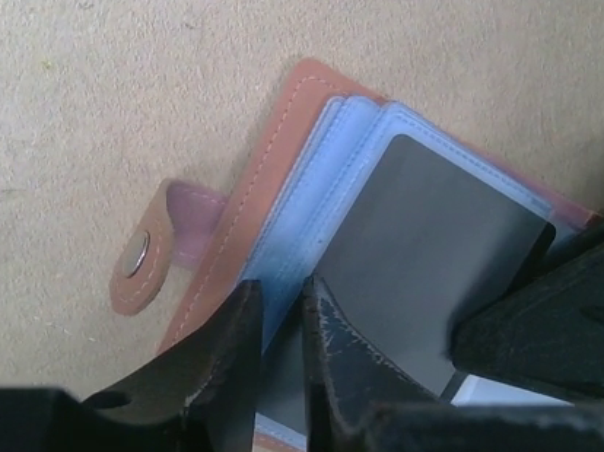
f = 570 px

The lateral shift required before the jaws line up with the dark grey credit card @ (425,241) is 39 millimeters right.
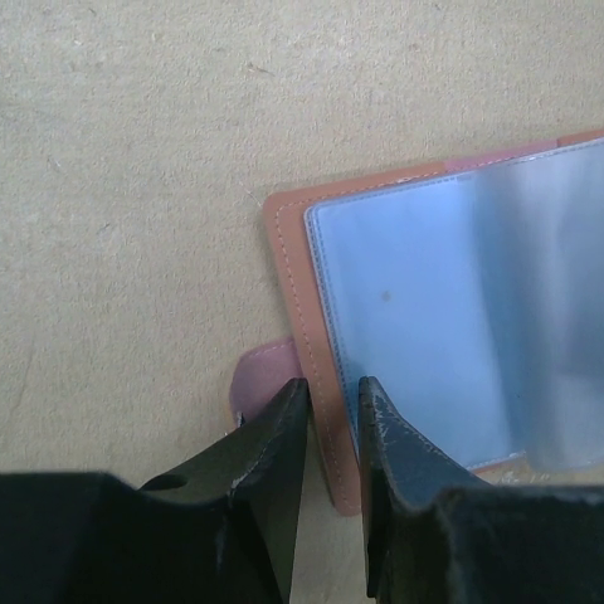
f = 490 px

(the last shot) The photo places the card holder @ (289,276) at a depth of 146 millimeters.
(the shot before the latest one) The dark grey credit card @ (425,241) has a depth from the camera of 157 millimeters.
